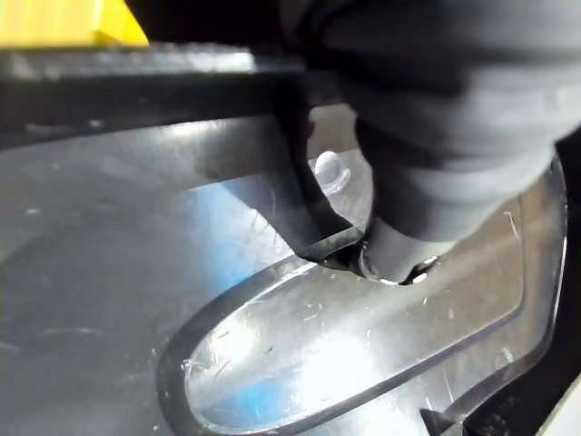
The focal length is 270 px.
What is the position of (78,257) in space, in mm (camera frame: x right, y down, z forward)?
(-82, 12, 102)

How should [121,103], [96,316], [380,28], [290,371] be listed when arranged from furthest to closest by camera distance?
[290,371] → [96,316] → [121,103] → [380,28]

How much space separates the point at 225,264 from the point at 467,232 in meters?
0.091

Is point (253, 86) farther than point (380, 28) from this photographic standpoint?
Yes

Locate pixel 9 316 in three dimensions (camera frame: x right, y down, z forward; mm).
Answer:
(-100, 32, 93)

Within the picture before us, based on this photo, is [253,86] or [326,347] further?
[326,347]

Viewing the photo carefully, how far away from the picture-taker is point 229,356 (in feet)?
0.410

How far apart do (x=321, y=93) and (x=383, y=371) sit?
15.0cm

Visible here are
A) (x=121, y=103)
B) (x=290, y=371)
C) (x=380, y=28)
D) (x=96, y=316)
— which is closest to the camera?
(x=380, y=28)

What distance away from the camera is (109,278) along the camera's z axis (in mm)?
106

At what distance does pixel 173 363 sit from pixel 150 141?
92mm

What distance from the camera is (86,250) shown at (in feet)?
0.344

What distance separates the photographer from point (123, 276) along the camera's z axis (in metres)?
0.108

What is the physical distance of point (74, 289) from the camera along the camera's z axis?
0.336ft

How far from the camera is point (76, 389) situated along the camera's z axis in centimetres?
10.3

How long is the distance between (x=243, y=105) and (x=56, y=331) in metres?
0.108

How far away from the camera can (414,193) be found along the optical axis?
7.2 centimetres

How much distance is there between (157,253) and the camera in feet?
0.367

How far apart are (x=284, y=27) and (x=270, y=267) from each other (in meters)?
0.089

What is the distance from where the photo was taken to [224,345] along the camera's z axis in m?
0.124

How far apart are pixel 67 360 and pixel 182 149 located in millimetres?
90

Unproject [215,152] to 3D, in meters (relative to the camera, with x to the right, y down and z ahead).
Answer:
(-0.032, -0.029, 0.108)

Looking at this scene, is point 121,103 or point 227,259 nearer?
point 121,103
